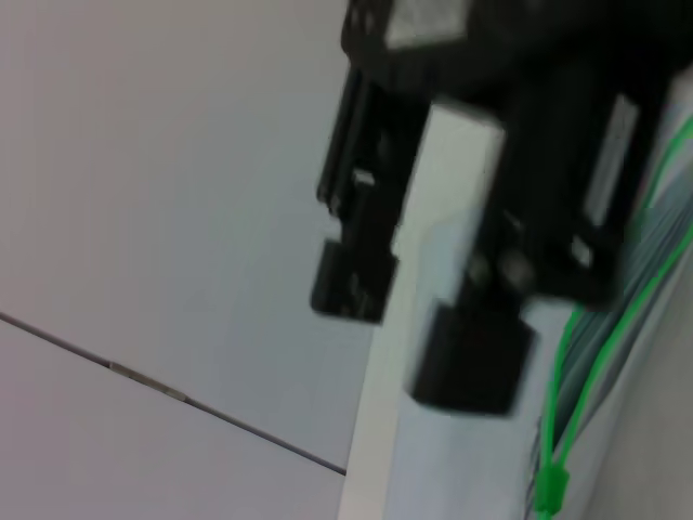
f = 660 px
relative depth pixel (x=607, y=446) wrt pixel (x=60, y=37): -127 mm
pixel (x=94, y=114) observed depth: 397 mm
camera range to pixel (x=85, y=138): 387 mm
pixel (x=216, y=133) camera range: 453 mm
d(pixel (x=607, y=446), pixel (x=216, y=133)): 311 mm
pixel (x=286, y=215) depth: 468 mm
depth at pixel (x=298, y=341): 436 mm
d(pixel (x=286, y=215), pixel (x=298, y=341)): 93 mm
